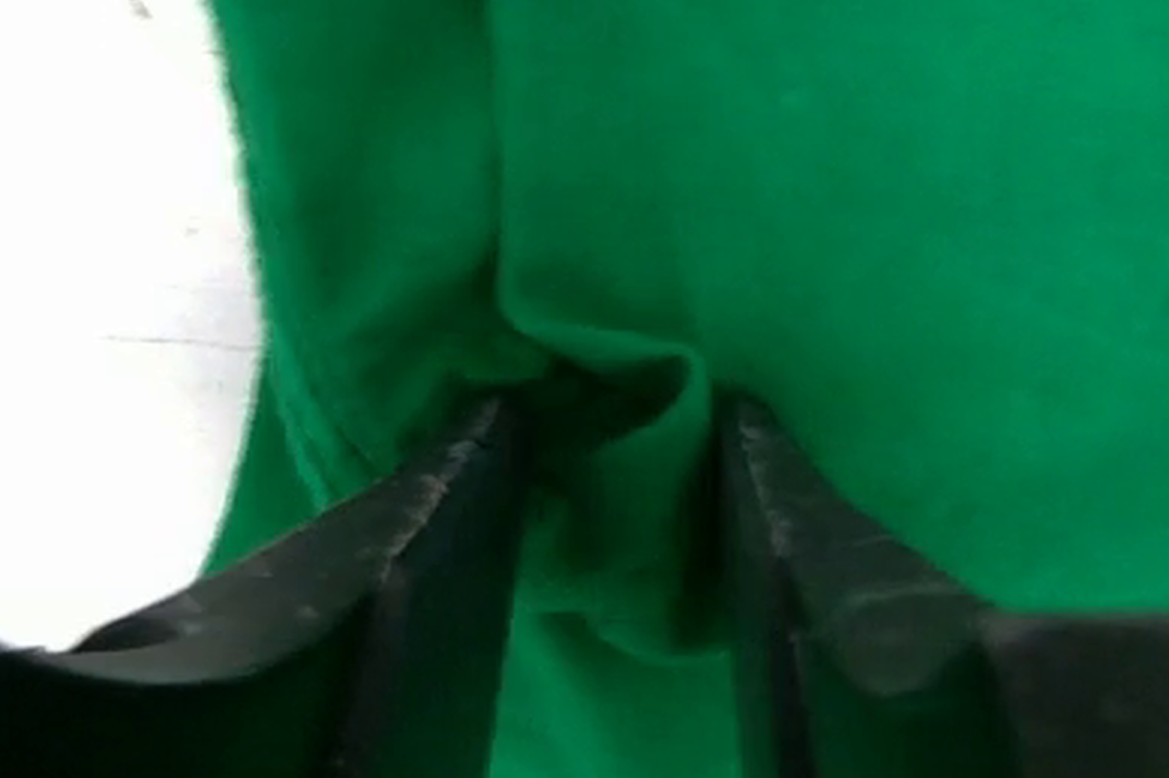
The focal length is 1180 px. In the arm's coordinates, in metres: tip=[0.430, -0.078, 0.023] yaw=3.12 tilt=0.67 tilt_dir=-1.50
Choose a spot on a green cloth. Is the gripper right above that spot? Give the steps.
Green cloth: pixel (1074, 13)
Spot straight below the gripper: (616, 426)
Gap right in the picture ≈ 0.053 m
Gap up in the picture ≈ 0.051 m
Picture right, in the arm's axes = (cos(yaw), sin(yaw)) = (cos(3.12), sin(3.12)) = (-1.000, 0.022)
Picture up, in the arm's axes = (-sin(yaw), cos(yaw)) = (-0.022, -1.000)
Move = gap right × picture right + gap up × picture up = 0.053 × (-1.000, 0.022) + 0.051 × (-0.022, -1.000) = (-0.054, -0.050) m
Target = tip + move = (0.430, -0.078) + (-0.054, -0.050) = (0.376, -0.128) m
Length of the move = √((-0.054)² + (-0.050)²) = 0.074 m
Lined up (within 0.02 m)? 0.074 ≥ 0.02, so no
